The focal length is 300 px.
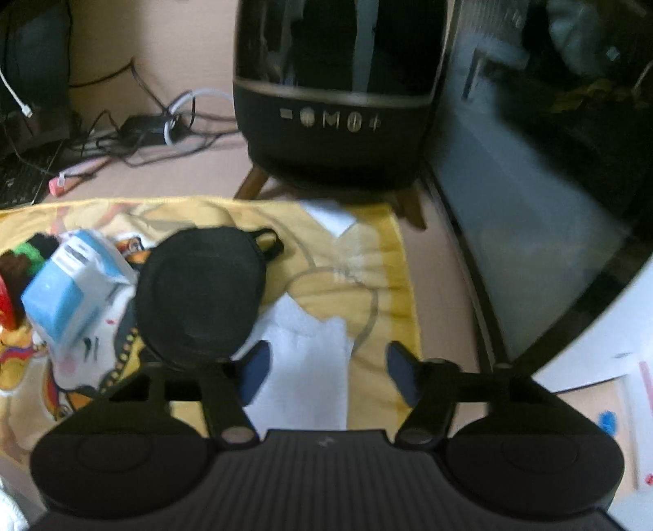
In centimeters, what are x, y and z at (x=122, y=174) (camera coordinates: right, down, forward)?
(-31.0, -15.3, 37.0)

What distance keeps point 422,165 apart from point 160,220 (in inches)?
13.93

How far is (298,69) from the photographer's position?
7.51 inches

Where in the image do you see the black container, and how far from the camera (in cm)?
(200, 294), 21.6 cm

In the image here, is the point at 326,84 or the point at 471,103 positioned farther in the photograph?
the point at 471,103

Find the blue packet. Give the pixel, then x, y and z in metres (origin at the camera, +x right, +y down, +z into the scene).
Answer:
(69, 294), at (-0.207, 0.016, 0.181)

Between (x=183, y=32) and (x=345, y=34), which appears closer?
(x=345, y=34)

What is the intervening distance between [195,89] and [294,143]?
0.327 metres

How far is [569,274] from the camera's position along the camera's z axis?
0.140 metres

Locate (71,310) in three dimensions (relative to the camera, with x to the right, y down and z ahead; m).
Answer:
(-0.207, 0.029, 0.182)

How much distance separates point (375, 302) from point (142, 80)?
52.5 cm

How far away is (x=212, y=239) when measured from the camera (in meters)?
0.246

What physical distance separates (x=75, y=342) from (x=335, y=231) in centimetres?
27.1

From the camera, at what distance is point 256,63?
0.659 feet

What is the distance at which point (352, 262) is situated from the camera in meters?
0.283

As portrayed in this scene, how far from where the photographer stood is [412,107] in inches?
8.60

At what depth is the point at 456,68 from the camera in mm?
315

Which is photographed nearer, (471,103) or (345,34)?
(345,34)

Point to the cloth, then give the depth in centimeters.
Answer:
[367,253], 29.3 centimeters

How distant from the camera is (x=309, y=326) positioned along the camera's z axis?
0.743 ft
